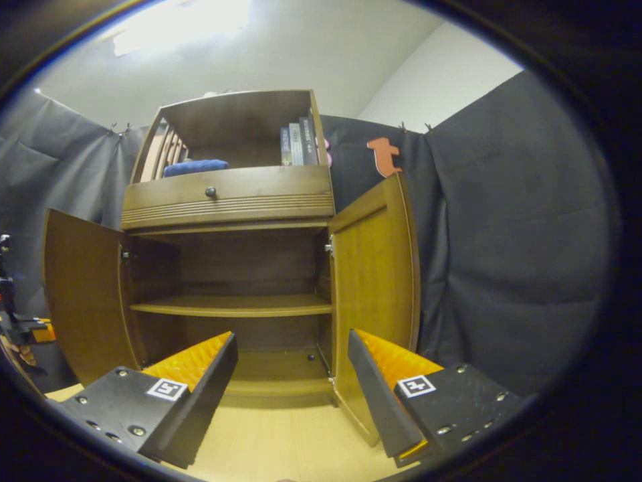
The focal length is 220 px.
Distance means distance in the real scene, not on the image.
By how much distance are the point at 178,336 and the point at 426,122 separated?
215.6cm

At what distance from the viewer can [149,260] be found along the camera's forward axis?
1.699 feet

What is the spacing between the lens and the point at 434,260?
3.352 feet

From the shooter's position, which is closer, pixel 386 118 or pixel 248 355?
pixel 248 355

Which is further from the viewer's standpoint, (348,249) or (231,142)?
(231,142)

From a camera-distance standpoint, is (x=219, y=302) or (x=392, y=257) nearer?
(x=392, y=257)

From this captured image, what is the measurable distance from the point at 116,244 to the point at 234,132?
76.0 cm

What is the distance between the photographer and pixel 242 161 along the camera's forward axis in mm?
916

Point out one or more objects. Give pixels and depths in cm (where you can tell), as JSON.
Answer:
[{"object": "light wooden floor", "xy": [277, 435]}, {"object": "wooden shoe cabinet", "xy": [227, 201], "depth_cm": 46.7}]

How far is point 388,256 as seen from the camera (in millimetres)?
266

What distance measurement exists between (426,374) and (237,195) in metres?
0.513

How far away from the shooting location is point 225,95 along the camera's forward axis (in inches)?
22.62

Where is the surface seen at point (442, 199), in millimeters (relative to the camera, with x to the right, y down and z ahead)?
(715, -274, 1090)

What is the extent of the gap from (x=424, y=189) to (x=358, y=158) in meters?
0.424

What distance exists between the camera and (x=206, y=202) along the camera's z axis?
0.455 meters

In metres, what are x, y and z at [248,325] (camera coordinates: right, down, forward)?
(-0.298, 0.406, 0.807)

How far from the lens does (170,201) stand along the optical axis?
0.433 m

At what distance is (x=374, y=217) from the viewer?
30.2 centimetres
